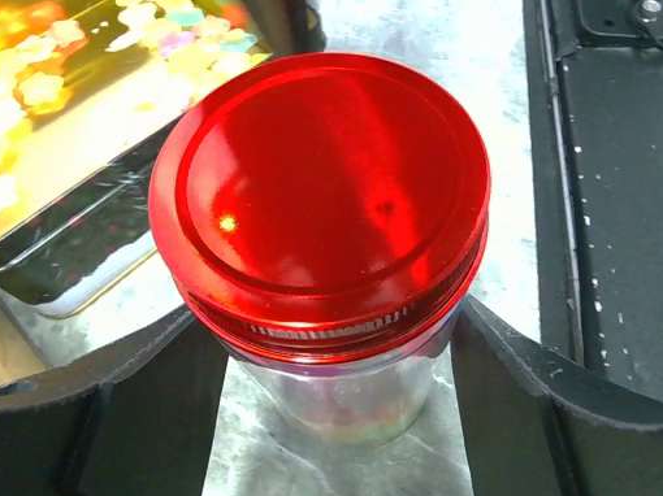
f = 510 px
Input: Along the viewing direction, how far away is the spot at column 278, row 220, in centimetres?
Output: 8.6 cm.
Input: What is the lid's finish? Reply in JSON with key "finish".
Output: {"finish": "shiny metallic"}
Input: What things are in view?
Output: A clear jar with a red lid between dark gripper fingers, a shiny container with small colourful pieces, and a black object on the right.
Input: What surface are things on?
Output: A pale grey, marbled surface
Input: How far is the red lid at column 326, row 187 from where the picture was taken, in centimetres?
Output: 8.9 cm.
Input: Camera distance of the spot at column 369, row 108, in centimetres?
Output: 9.7 cm.
Input: I'm trying to figure out if the spot at column 298, row 244 or the point at column 651, row 252 is closer to the camera. Which?
Output: The spot at column 298, row 244.
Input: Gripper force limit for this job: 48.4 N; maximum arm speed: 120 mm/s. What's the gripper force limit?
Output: 48.4 N
